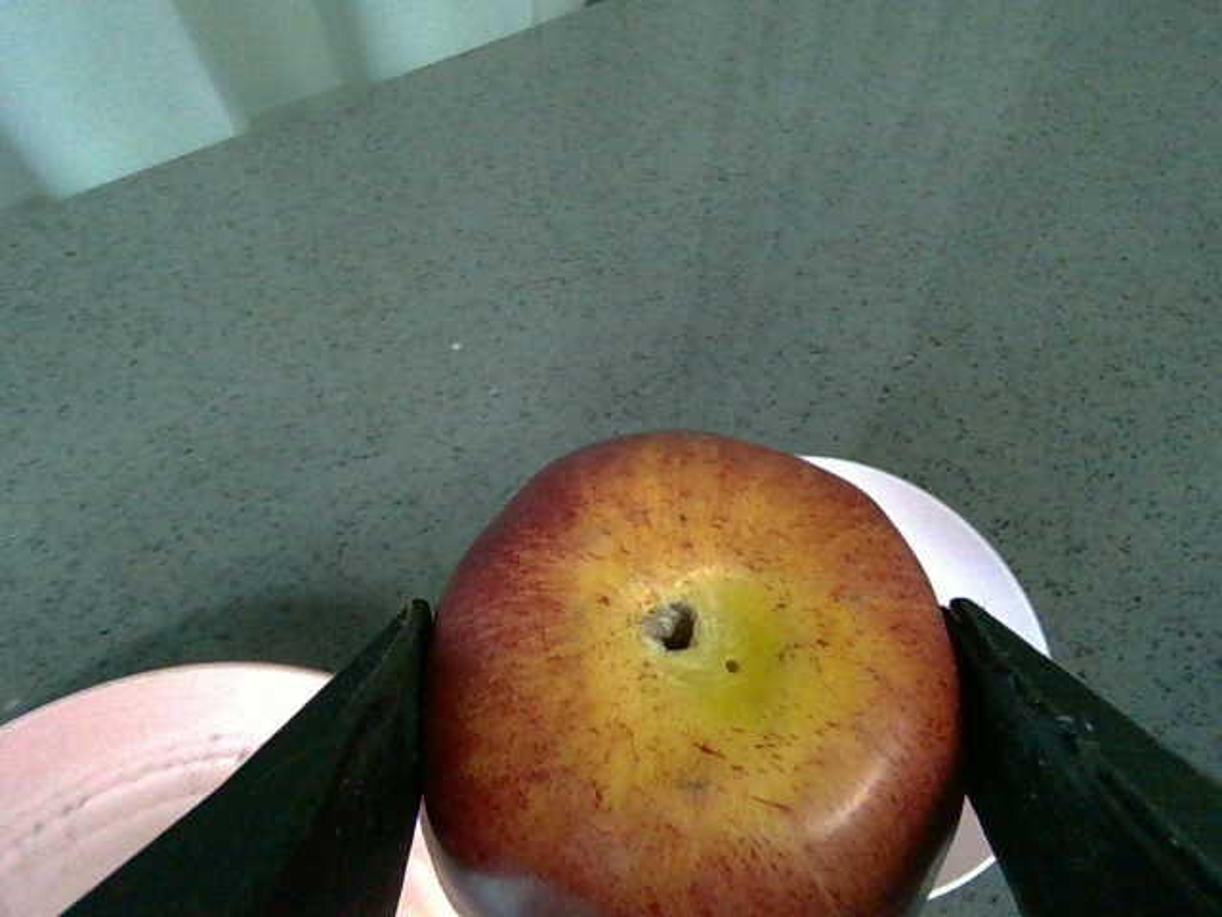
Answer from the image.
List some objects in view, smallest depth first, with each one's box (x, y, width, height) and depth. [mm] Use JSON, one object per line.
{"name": "white plate", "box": [0, 458, 1048, 459], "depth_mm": 213}
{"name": "pink plate", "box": [806, 457, 242, 441], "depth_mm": 224}

